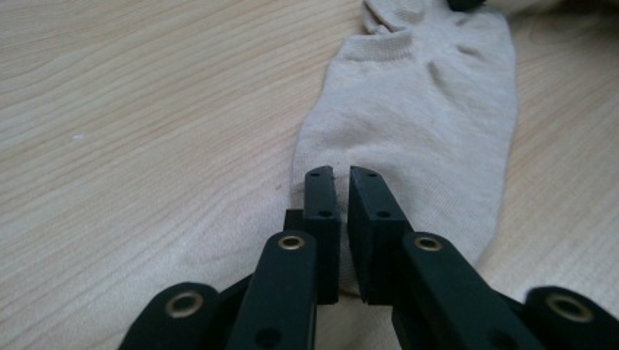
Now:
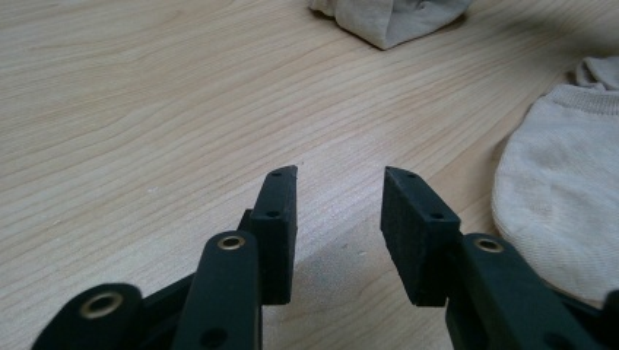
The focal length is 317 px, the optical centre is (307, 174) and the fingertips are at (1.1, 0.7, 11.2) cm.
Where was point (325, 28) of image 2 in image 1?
out of view
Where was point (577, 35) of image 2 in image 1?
out of view
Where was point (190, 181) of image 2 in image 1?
[120, 126]
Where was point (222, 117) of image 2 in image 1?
[158, 61]
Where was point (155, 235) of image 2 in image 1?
[80, 181]
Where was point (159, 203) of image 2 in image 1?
[85, 149]
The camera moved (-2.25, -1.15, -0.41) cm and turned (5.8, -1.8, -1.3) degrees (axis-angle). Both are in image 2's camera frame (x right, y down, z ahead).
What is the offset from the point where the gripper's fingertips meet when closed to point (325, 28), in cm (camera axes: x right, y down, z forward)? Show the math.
Match in image 1: out of view, so can't triangulate
Estimated depth: about 22.3 cm
Right of the camera = (x - centre x) * depth / focal length = (325 - 307) * 22.3 / 317 = 1.3 cm
Down from the camera = (y - centre y) * depth / focal length = (28 - 174) * 22.3 / 317 = -10.3 cm
Offset = (right, down, depth) - fingertips = (1.3, -10.3, 22.3) - (1.1, 0.7, 11.2) = (0.2, -11.0, 11.1) cm
Would the fingertips close on that exact spot? no
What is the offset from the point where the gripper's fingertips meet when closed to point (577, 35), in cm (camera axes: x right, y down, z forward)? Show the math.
Match in image 1: out of view, so can't triangulate
Estimated depth: about 22.5 cm
Right of the camera: about 19.3 cm
Down from the camera: about -10.0 cm
Offset = (right, down, depth) - fingertips = (19.3, -10.0, 22.5) - (1.1, 0.7, 11.2) = (18.2, -10.7, 11.3) cm
Would the fingertips close on that exact spot? no
